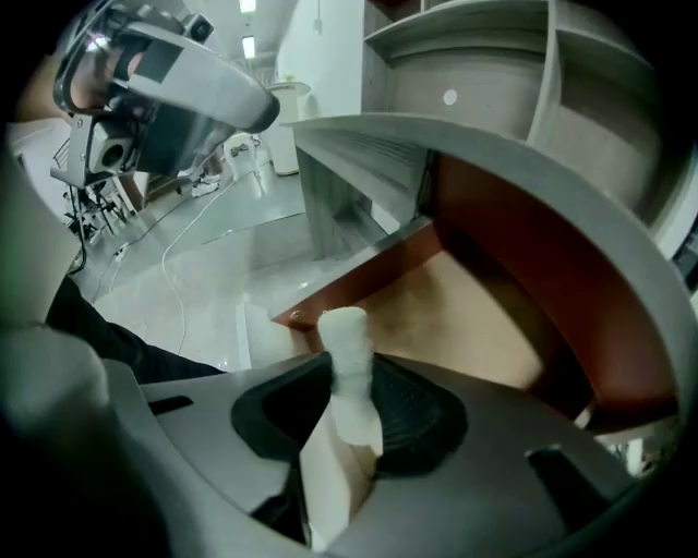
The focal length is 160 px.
Estimate, in the real 3D scene, the distance from the drawer at x=481, y=317 to the point at x=326, y=332. (Unit: cm) Digits only.
13.3

between the point at x=383, y=269 and the point at x=219, y=203 which is further from camera
point at x=219, y=203

Distance between the point at x=219, y=203 and the point at x=394, y=202 please
(Unit: cm) Digits only.
138.5

